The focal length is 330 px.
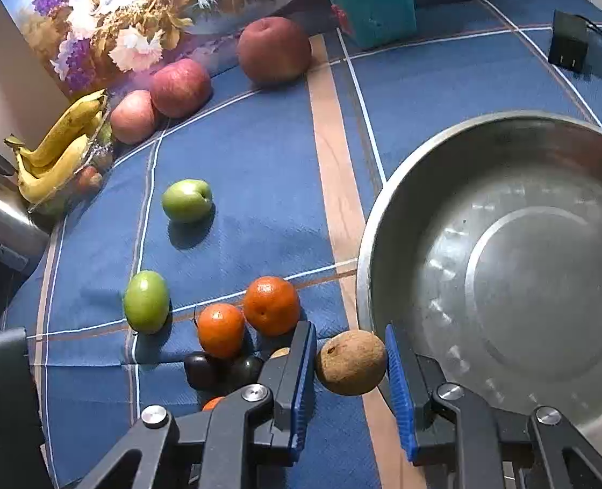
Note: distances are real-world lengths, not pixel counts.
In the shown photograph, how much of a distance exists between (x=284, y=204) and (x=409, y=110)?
4.98 inches

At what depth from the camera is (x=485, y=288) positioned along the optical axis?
0.171 metres

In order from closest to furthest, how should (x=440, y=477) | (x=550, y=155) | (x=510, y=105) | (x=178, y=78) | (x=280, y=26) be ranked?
(x=440, y=477), (x=550, y=155), (x=510, y=105), (x=280, y=26), (x=178, y=78)

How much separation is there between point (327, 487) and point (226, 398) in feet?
0.441

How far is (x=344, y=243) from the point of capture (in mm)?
215

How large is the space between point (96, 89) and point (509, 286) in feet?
1.763

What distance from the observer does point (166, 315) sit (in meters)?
0.242

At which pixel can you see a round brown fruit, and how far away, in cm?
[351, 362], 10.2 cm

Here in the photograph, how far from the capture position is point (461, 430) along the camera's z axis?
0.058 metres

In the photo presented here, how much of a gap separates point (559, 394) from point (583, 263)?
8.3 cm

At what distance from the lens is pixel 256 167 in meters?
0.276

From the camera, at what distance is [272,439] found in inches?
2.65

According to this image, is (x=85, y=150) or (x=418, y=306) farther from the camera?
(x=85, y=150)

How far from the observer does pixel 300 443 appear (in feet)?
0.230

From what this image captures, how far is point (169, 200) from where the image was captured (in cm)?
26.2

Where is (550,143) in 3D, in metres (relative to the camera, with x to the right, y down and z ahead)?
(0.167, -0.071, 0.169)

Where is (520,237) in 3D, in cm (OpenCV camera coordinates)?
(13.6, -0.4, 17.3)

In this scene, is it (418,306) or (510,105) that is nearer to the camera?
(418,306)
